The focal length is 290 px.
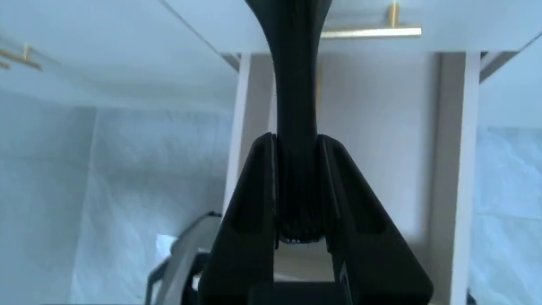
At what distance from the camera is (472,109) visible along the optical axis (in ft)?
1.420

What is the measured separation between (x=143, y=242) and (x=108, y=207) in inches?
8.62

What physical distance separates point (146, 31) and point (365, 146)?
436 millimetres

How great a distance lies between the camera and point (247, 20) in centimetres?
35.9

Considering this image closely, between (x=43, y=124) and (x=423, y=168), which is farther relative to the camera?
(x=43, y=124)

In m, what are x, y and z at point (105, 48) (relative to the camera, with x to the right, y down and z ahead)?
(-0.269, -0.168, 0.478)

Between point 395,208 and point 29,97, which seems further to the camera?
point 29,97

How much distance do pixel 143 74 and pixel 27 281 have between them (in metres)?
0.981

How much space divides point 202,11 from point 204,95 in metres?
0.406

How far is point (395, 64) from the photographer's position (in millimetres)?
585

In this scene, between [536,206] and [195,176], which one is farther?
[195,176]

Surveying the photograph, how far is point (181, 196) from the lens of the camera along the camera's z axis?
3.791 feet

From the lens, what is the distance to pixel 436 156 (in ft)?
1.722

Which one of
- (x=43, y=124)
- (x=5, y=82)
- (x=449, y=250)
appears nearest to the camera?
(x=449, y=250)

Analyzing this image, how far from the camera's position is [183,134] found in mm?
1169

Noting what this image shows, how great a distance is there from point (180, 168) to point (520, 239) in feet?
3.749

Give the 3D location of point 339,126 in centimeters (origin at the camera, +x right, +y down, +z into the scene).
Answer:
(14.4, -5.3, 61.2)

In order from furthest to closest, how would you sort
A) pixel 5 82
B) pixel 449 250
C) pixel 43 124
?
pixel 43 124
pixel 5 82
pixel 449 250

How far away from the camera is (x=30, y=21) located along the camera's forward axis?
39.2cm

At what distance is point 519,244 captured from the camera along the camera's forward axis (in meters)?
0.825

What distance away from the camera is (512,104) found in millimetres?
643

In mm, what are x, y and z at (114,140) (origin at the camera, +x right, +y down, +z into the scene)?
(-664, -51, 1249)

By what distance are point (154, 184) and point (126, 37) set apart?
2.833 feet
